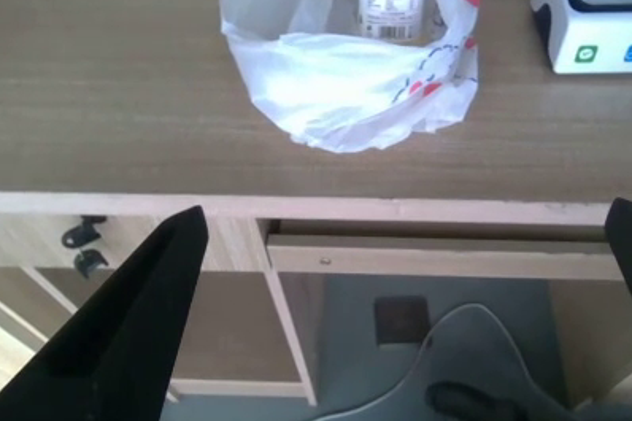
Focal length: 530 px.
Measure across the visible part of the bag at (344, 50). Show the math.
True size ≈ 21.1 cm
Edges: (231, 50), (477, 50)
Size in the image = 477 - 231 = 246 px
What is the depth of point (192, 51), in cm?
50.7
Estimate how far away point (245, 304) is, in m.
1.013
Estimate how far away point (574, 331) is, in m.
1.003
